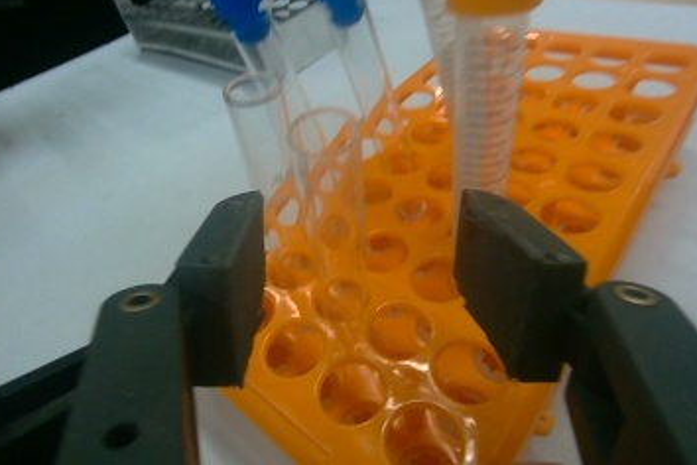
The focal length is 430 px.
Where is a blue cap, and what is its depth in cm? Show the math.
Pixel: (251, 14)
Edge pixels: (221, 18), (268, 18)
Apparent span = 268 − 221 = 47 px
Physical span ≈ 1.5 cm
Depth = focal length × physical span ÷ apparent span = 430 × 1.5 ÷ 47 = 13.7 cm
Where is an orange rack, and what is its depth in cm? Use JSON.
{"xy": [404, 398], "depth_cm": 11.2}
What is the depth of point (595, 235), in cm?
13.6
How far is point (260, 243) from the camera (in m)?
0.096
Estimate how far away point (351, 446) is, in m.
0.105
